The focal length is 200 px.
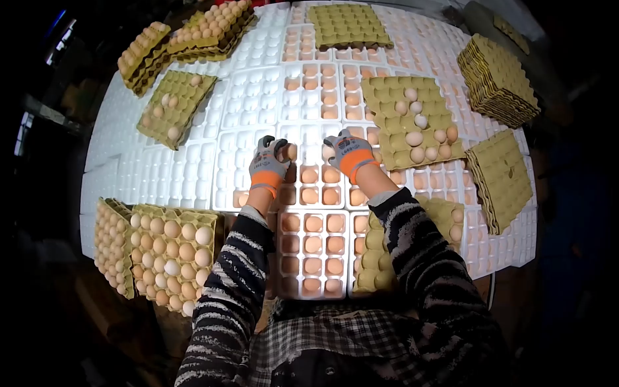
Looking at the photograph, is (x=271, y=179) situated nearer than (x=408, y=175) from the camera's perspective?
Yes

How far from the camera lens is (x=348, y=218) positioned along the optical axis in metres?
0.509

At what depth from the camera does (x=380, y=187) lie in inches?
14.78

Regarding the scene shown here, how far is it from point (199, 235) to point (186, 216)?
0.067m

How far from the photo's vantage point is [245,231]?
0.382m

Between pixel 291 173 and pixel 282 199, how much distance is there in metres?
0.074

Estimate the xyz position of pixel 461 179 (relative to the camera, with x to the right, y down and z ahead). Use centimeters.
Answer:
(47.2, -4.1, 50.1)

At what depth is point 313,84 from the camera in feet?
1.916

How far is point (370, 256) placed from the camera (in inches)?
18.63

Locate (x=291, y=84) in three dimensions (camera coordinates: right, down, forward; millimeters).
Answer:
(-62, -355, 596)

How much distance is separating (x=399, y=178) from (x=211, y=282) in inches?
21.14

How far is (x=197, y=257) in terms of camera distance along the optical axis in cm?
38.4

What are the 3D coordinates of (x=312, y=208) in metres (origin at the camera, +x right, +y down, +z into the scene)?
(0.008, 0.037, 0.511)

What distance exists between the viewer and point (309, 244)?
1.778ft

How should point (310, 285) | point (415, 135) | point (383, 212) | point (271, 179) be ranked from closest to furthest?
point (383, 212)
point (271, 179)
point (415, 135)
point (310, 285)

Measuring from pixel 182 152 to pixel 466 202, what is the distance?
93.0cm

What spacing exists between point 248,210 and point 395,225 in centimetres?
27.8

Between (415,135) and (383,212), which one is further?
(415,135)

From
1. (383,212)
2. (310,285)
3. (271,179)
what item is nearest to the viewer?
(383,212)

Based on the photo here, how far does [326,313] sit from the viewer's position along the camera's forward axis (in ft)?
1.285

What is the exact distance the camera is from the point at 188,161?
55.7 centimetres

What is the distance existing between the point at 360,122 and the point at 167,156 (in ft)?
2.090

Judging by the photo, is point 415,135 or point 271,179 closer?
point 271,179
